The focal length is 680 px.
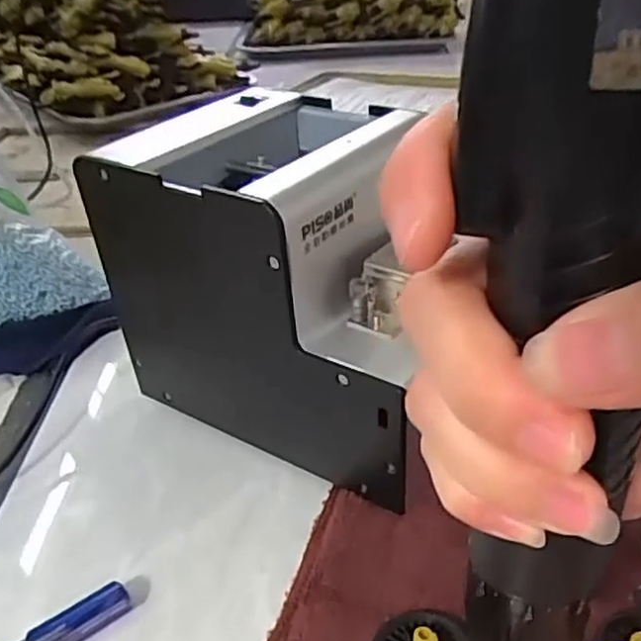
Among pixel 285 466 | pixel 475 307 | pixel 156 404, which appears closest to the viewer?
pixel 475 307

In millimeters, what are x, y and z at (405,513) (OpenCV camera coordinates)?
(40, 92, 310)

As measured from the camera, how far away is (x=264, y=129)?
0.371 m

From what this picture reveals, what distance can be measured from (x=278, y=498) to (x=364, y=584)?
72 millimetres

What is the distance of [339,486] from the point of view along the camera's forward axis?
0.332 m

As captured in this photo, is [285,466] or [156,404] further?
[156,404]

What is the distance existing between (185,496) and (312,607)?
0.335 feet

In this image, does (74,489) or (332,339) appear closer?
(332,339)

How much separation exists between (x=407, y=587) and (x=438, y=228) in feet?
0.683

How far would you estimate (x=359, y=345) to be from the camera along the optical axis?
0.307m

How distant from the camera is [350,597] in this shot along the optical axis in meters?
0.274

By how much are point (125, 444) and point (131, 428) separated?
13mm

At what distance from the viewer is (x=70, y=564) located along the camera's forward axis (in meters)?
0.310

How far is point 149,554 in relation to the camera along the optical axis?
0.315 metres

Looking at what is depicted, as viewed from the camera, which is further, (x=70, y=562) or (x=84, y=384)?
(x=84, y=384)

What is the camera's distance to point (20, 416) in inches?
15.98

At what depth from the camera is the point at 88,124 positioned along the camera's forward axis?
2.746 ft

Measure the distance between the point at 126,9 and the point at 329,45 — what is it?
31.2 cm

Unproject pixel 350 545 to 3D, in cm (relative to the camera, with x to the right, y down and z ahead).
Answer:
(1.4, 10.2, 29.5)

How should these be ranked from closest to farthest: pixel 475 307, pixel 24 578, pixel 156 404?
1. pixel 475 307
2. pixel 24 578
3. pixel 156 404

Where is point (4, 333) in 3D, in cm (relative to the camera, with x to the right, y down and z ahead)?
(-20.0, 1.2, 44.7)

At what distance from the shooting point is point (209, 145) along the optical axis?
35.2 centimetres

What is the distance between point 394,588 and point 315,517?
0.057 metres
